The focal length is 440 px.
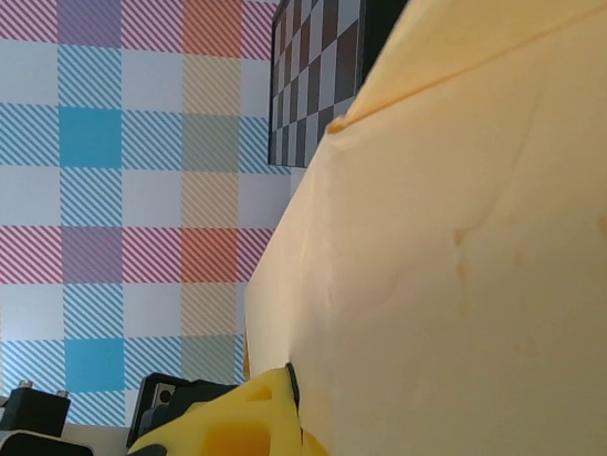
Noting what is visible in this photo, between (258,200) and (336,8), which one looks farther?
(258,200)

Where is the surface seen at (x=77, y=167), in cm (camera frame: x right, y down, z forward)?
(-33.3, -8.9, 63.1)

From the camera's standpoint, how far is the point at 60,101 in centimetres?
61.7

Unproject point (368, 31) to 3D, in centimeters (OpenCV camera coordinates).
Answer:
(3.3, -9.8, 21.8)

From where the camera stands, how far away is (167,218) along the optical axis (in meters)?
0.666

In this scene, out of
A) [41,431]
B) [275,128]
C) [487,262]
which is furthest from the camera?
[275,128]

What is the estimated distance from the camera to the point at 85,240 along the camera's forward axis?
2.112 ft

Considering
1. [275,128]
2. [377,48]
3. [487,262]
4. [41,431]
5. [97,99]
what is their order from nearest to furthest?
[487,262], [41,431], [377,48], [275,128], [97,99]

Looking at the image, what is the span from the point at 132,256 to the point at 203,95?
26.9 cm

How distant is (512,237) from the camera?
0.043 meters

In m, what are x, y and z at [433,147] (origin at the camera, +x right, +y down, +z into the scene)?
(0.015, -0.009, 0.049)

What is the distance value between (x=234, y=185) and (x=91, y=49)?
0.283m

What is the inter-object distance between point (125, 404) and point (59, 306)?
188mm

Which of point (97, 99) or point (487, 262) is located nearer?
point (487, 262)

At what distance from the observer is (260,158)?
686 millimetres

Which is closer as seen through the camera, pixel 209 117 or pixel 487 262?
pixel 487 262

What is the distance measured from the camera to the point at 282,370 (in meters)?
0.087

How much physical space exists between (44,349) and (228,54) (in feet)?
1.736

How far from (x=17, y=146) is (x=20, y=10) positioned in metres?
0.187

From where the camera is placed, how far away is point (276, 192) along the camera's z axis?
0.696 m

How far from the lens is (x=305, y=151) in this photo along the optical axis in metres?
0.353

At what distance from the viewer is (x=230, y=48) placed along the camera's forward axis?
0.660 m

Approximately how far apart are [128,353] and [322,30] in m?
0.577
